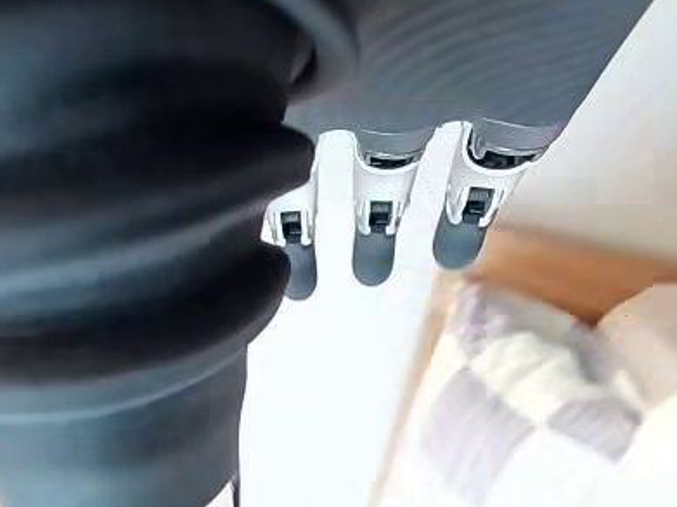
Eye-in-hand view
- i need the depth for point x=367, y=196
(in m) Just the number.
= 0.161
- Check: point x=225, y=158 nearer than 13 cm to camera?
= Yes.
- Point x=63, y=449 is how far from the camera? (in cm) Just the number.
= 5.6
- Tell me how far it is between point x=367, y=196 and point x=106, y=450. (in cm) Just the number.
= 11.6
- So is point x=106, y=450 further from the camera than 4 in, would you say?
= No.
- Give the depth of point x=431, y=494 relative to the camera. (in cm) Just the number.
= 58.5
